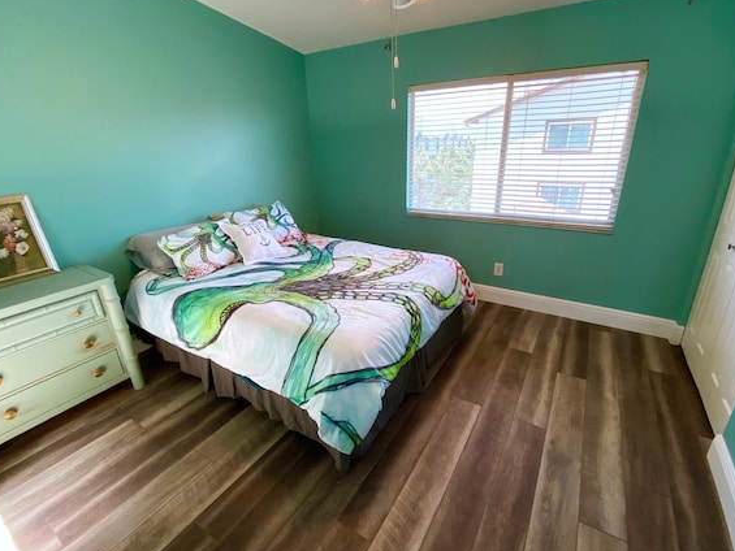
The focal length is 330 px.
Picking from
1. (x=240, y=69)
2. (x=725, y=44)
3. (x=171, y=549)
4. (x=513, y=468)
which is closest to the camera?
(x=171, y=549)

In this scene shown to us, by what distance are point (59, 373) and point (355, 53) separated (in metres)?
3.24

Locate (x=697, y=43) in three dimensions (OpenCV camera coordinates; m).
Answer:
(2.03, -1.43, 1.91)

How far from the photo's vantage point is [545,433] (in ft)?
5.58

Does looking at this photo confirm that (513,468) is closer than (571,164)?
Yes

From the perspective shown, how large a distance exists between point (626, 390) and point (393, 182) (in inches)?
96.4

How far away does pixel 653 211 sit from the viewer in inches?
89.4

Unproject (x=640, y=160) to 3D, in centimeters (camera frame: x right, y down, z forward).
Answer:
(192, -81, 221)

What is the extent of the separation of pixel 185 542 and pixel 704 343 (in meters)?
2.89

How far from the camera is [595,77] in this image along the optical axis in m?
2.21

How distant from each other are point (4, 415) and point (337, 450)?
5.33 ft

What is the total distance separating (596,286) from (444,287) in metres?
1.45

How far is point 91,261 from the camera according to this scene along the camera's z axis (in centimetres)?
217

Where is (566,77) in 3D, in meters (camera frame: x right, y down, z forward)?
(1.45, -1.45, 2.30)

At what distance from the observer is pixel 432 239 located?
324cm

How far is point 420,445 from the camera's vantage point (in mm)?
1670

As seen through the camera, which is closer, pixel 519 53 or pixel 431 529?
pixel 431 529

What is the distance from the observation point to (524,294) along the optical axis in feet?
9.59

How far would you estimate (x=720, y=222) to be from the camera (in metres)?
2.05

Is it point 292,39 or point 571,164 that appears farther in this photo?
point 292,39

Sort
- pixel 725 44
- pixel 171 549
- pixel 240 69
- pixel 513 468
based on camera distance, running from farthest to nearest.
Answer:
pixel 240 69
pixel 725 44
pixel 513 468
pixel 171 549

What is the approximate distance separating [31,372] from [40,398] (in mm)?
154

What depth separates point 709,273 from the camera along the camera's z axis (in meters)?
2.08
